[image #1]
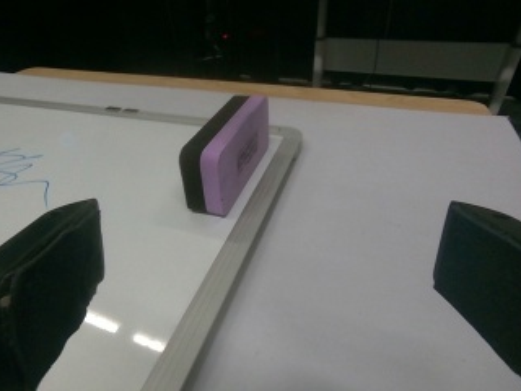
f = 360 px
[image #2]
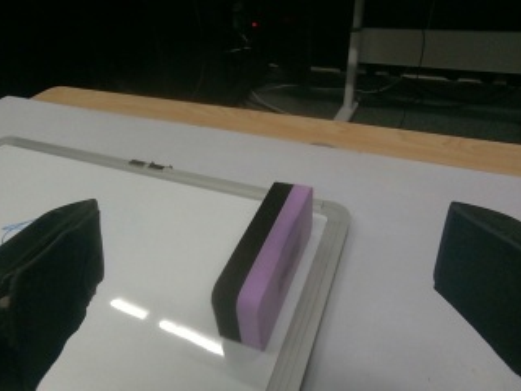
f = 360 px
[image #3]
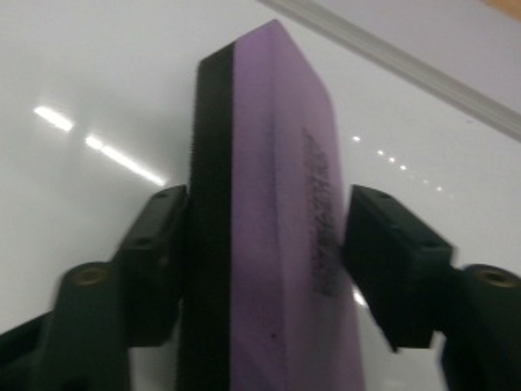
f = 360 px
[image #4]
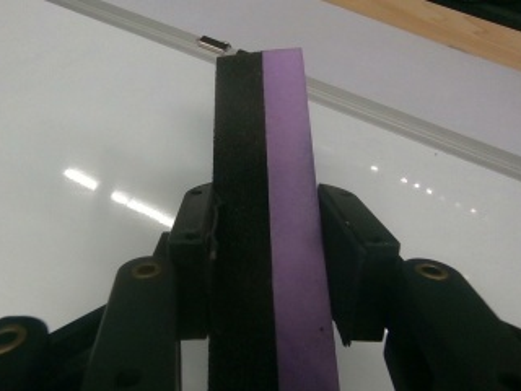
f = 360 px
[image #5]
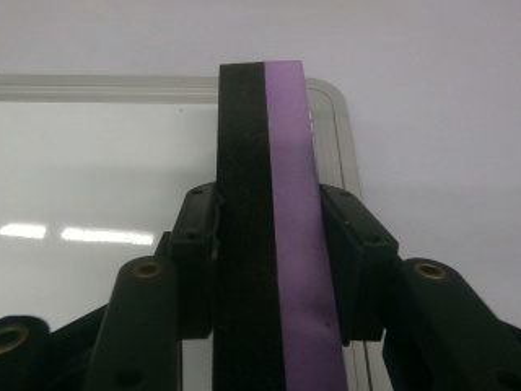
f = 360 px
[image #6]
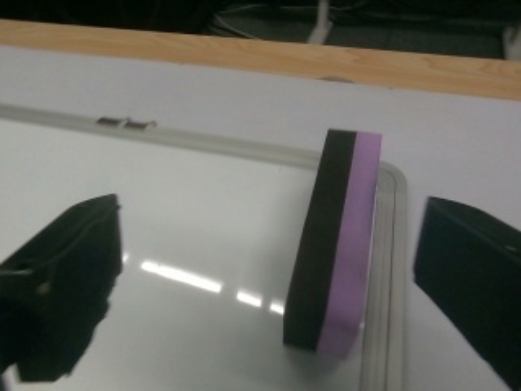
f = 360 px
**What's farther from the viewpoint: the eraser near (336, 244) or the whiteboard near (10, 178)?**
The whiteboard.

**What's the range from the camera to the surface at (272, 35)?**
1.685 meters.

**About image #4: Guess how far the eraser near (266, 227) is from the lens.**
0.090 meters.

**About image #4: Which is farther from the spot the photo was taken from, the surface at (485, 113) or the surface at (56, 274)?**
The surface at (485, 113).

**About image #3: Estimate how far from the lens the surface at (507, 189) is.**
0.177 meters.

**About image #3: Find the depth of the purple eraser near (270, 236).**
0.079 meters.

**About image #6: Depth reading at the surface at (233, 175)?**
0.243 meters.

